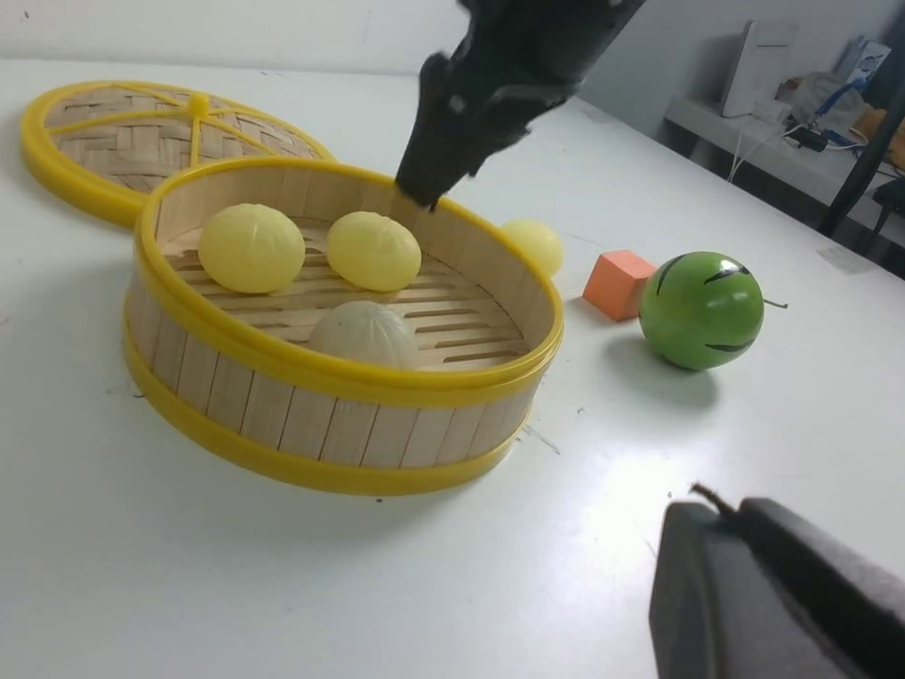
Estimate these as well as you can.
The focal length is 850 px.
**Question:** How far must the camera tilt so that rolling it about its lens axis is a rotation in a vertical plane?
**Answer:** roughly 30°

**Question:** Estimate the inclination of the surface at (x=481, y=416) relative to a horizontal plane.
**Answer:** roughly 89°

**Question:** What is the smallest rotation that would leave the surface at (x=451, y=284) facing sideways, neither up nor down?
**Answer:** roughly 87°

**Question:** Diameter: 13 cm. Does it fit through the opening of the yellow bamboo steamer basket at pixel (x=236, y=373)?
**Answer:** yes

